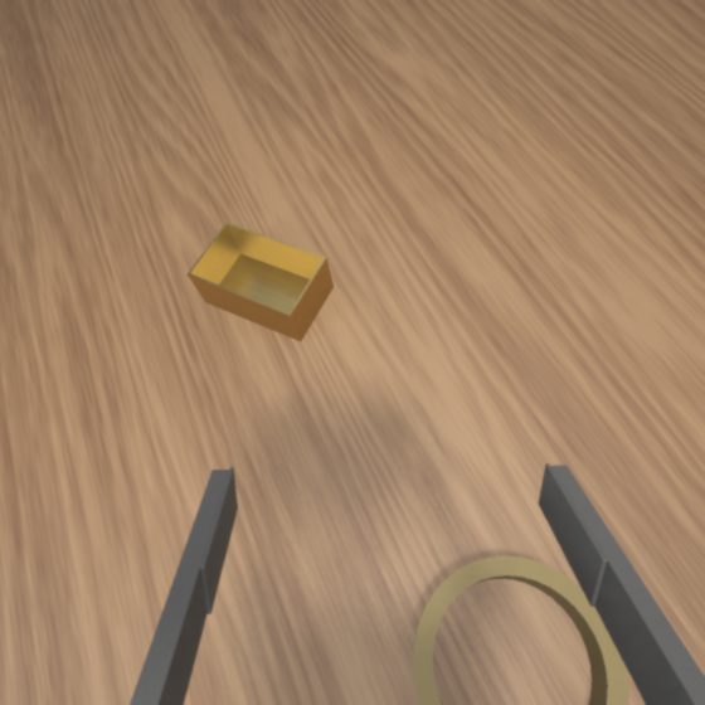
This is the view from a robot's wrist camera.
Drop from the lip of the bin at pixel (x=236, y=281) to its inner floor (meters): 0.033
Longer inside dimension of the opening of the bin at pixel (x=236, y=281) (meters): 0.076
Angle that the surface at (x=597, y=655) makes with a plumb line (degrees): 1
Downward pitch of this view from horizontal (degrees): 62
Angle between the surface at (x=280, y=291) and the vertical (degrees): 90
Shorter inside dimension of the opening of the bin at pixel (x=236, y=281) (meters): 0.045
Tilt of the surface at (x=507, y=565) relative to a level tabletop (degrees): 0
